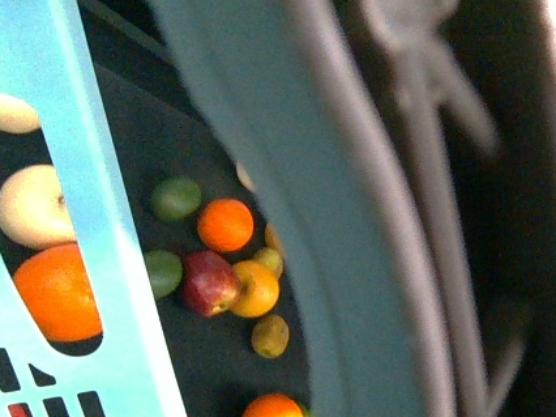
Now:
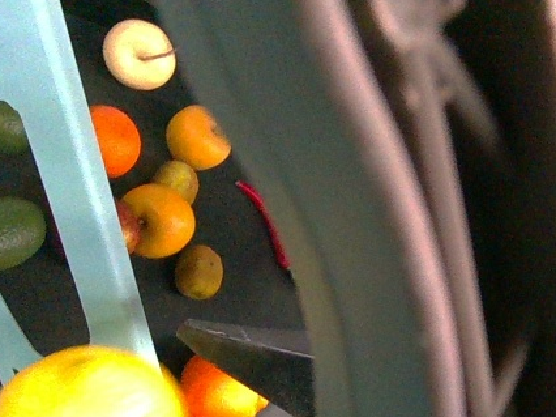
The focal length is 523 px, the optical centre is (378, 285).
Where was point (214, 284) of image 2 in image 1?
[281, 346]
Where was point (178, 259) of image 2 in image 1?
[258, 322]
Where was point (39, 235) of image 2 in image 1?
[175, 283]
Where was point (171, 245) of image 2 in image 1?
[256, 308]
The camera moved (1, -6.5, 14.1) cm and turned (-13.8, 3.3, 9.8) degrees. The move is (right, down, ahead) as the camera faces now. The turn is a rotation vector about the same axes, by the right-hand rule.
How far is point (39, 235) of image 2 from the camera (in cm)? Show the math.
In image 1: (175, 283)
Lens distortion: small
Without the rotation = (175, 283) rotated by (13.8, -3.3, -9.8) degrees = (126, 193)
Parallax in x = 126 - 39 = 87 px
Pixels from centre = 126 - 378 = -252 px
Depth = (focal length · move right - pixels from centre · move ahead) / parallax = (523 · 1 - (-252) · 14.1) / 87 = (523 - (-3553.2)) / 87 = 4076.2 / 87 = 46.9 cm
